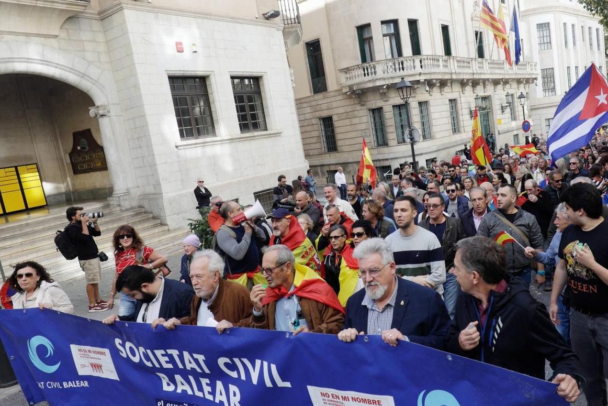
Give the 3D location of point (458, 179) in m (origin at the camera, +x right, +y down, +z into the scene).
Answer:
(3.77, -0.57, 11.24)

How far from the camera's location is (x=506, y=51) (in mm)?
28693

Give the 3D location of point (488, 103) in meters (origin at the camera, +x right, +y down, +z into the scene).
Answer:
(13.14, -7.06, 32.47)

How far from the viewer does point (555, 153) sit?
6.81 m

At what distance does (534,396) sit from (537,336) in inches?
14.3

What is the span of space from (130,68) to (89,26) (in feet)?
6.11

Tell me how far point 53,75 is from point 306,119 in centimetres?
1707

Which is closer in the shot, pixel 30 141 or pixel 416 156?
pixel 30 141

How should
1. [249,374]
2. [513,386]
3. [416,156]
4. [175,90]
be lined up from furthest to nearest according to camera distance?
[416,156]
[175,90]
[249,374]
[513,386]

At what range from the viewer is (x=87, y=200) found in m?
18.4

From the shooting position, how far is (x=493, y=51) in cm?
3411

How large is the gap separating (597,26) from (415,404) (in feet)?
195

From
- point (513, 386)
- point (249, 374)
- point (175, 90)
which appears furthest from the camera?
point (175, 90)

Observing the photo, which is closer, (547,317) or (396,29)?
(547,317)

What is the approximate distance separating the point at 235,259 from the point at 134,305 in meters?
1.78

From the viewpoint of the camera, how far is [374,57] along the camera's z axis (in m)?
26.8

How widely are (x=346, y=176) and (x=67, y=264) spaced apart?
1770cm

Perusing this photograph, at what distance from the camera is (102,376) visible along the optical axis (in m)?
4.66

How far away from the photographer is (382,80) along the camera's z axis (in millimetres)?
25824

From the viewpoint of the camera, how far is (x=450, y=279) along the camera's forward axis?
464 cm

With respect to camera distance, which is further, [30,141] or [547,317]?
[30,141]

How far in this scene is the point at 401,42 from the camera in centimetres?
2663

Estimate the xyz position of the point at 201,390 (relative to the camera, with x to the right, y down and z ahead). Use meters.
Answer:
(-0.74, 1.40, 3.83)
